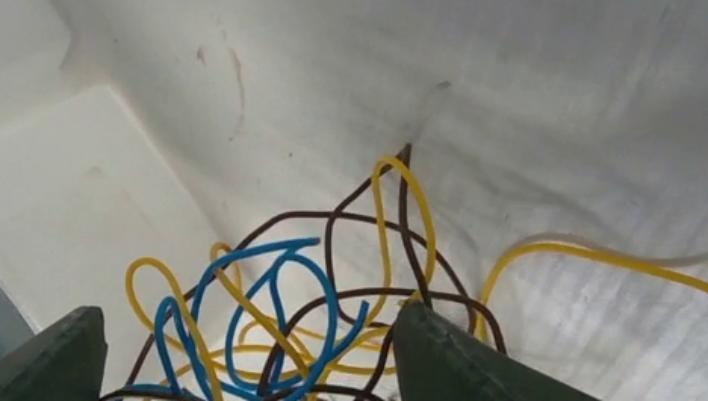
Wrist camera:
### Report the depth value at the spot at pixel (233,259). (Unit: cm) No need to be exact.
around 24 centimetres

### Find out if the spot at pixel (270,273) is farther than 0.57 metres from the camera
no

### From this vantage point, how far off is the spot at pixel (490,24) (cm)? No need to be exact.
around 15 centimetres

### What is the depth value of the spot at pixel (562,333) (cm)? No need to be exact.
around 18 centimetres

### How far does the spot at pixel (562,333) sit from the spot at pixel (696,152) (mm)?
around 62 millimetres

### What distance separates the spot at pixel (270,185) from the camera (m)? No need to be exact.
around 0.22 metres

